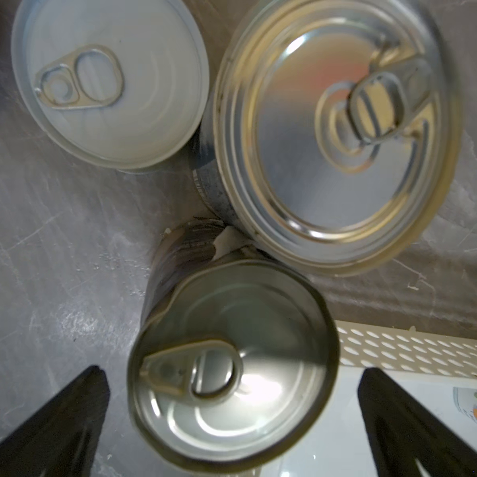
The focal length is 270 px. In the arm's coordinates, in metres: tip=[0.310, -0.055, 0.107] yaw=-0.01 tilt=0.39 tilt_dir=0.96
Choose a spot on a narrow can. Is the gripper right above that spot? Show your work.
Narrow can: pixel (237, 330)
Going straight down, the gripper lands at: (229, 381)
Error right in the picture ≈ 0.002 m
Error up in the picture ≈ 0.020 m
Picture right, in the arm's axes = (cos(yaw), sin(yaw)) = (cos(-0.01), sin(-0.01)) = (1.000, -0.010)
Picture up, in the arm's axes = (-sin(yaw), cos(yaw)) = (0.010, 1.000)
Move = error right * picture right + error up * picture up = 0.002 * (1.000, -0.010) + 0.020 * (0.010, 1.000) = (0.002, 0.020) m
New position = tip + move = (0.310, -0.055) + (0.002, 0.020) = (0.312, -0.035) m
Distance to move = sqrt(0.002^2 + 0.020^2) = 0.02010 m
Lined up (within 0.02 m)? 0.02010 >= 0.02, so no
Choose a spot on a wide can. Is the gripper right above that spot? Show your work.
Wide can: pixel (336, 140)
Going straight down, the gripper lands at: (229, 381)
Error right in the picture ≈ 0.035 m
Error up in the picture ≈ 0.078 m
Picture right, in the arm's axes = (cos(yaw), sin(yaw)) = (cos(-0.01), sin(-0.01)) = (1.000, -0.010)
Picture up, in the arm's axes = (-sin(yaw), cos(yaw)) = (0.010, 1.000)
Move = error right * picture right + error up * picture up = 0.035 * (1.000, -0.010) + 0.078 * (0.010, 1.000) = (0.036, 0.078) m
New position = tip + move = (0.310, -0.055) + (0.036, 0.078) = (0.346, 0.023) m
Distance to move = sqrt(0.036^2 + 0.078^2) = 0.086 m
Lined up (within 0.02 m)? 0.086 >= 0.02, so no
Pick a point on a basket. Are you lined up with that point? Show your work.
Basket: pixel (423, 350)
Going straight down, the gripper lands at: (229, 381)
Error right in the picture ≈ 0.153 m
Error up in the picture ≈ -0.042 m (measured parallel to the ground, though from here the point appears above the landing spot)
Picture right, in the arm's axes = (cos(yaw), sin(yaw)) = (cos(-0.01), sin(-0.01)) = (1.000, -0.010)
Picture up, in the arm's axes = (-sin(yaw), cos(yaw)) = (0.010, 1.000)
Move = error right * picture right + error up * picture up = 0.153 * (1.000, -0.010) + (-0.042) * (0.010, 1.000) = (0.153, -0.044) m
New position = tip + move = (0.310, -0.055) + (0.153, -0.044) = (0.463, -0.099) m
Distance to move = sqrt(0.153^2 + (-0.044)^2) = 0.159 m
Lined up (within 0.02 m)? 0.159 >= 0.02, so no
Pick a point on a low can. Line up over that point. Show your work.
Low can: pixel (110, 82)
Going straight down, the gripper lands at: (229, 381)
Error right in the picture ≈ -0.041 m
Error up in the picture ≈ 0.105 m
Picture right, in the arm's axes = (cos(yaw), sin(yaw)) = (cos(-0.01), sin(-0.01)) = (1.000, -0.010)
Picture up, in the arm's axes = (-sin(yaw), cos(yaw)) = (0.010, 1.000)
Move = error right * picture right + error up * picture up = -0.041 * (1.000, -0.010) + 0.105 * (0.010, 1.000) = (-0.040, 0.105) m
New position = tip + move = (0.310, -0.055) + (-0.040, 0.105) = (0.270, 0.050) m
Distance to move = sqrt((-0.040)^2 + 0.105^2) = 0.112 m
Lined up before the move (within 0.02 m)? 0.112 >= 0.02, so no
